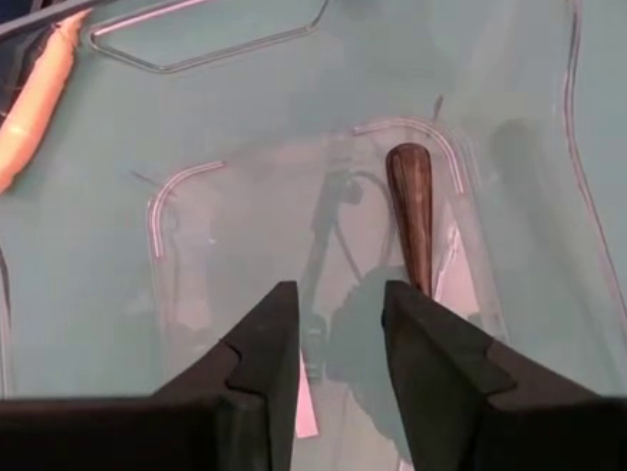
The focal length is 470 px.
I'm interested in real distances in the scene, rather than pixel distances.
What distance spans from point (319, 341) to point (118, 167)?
0.434 feet

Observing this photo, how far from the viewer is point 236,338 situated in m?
0.078

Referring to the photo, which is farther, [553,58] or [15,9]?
[15,9]

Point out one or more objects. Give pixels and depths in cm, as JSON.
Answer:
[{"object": "orange handle", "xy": [32, 108], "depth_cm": 23.0}, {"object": "dark fork handle", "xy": [412, 214], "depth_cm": 20.2}]

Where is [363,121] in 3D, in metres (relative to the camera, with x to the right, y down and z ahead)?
(0.023, -0.052, 0.215)

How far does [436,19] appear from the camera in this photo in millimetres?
216

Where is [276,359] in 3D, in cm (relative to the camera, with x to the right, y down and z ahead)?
(-0.6, 1.9, 7.1)

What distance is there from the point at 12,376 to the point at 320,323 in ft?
0.519

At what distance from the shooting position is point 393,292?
104 mm

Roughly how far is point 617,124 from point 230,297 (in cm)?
18.2

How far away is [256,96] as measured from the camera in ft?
0.741

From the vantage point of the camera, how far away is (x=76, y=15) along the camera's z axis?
0.238 m

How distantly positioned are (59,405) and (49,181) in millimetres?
236

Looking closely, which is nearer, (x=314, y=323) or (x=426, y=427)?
(x=426, y=427)

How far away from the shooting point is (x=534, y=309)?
7.60 inches

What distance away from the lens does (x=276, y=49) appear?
22.7 cm

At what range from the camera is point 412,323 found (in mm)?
86

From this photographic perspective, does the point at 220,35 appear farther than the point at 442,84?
Yes
